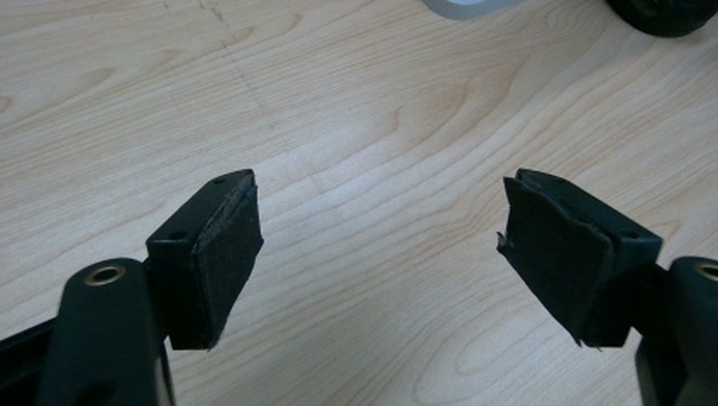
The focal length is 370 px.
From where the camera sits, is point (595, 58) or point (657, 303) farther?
point (595, 58)

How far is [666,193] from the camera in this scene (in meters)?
0.209

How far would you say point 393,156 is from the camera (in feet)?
0.654

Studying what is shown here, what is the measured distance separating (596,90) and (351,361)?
0.231 m

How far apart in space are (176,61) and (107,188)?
0.086 meters

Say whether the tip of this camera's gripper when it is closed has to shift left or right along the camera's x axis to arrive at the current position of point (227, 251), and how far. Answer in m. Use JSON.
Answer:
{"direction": "left", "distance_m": 0.035}

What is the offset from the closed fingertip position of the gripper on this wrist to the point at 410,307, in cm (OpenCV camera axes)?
(1.8, 5.1, 5.7)

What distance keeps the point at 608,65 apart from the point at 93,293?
0.312 meters

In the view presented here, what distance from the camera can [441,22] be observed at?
0.254m

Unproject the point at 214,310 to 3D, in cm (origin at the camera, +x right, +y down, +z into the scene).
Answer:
(-3.1, 2.3, 7.8)

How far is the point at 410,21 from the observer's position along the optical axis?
0.252m

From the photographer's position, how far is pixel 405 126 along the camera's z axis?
0.687 feet

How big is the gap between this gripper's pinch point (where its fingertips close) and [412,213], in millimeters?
81

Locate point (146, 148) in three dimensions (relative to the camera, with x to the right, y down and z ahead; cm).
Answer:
(-10.8, -2.8, 18.5)

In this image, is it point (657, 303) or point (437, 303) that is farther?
point (437, 303)

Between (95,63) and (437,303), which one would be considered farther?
(95,63)

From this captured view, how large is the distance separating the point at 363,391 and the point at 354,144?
0.120 metres

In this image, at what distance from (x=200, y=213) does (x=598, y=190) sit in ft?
0.688

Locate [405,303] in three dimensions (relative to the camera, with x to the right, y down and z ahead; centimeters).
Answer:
(2.1, 4.5, 16.5)

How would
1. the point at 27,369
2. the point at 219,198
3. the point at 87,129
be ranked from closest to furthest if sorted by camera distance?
the point at 27,369, the point at 219,198, the point at 87,129

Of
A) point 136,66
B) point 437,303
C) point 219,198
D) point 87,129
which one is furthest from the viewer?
point 136,66

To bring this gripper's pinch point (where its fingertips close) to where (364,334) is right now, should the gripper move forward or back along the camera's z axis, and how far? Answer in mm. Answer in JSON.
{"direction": "forward", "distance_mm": 49}

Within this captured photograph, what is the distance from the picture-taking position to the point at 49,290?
151mm

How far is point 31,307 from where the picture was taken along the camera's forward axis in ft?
0.484

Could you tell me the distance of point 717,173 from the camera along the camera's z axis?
220mm

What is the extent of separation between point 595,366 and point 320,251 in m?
0.132

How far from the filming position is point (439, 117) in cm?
21.5
